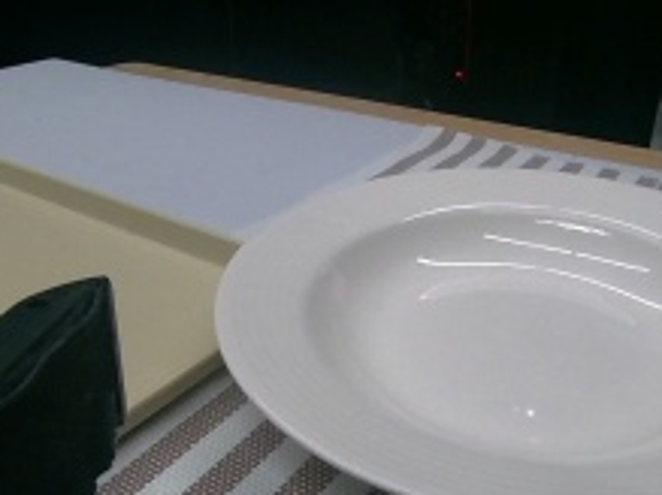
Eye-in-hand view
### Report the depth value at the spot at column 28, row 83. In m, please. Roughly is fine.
0.67 meters

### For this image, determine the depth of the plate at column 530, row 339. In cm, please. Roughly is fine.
24 centimeters

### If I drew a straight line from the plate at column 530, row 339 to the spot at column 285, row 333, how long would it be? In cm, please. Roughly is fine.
9 centimeters

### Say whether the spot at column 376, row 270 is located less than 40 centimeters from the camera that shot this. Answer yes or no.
yes

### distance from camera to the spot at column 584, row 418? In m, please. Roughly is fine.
0.20 meters

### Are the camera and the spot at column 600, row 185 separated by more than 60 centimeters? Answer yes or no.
no

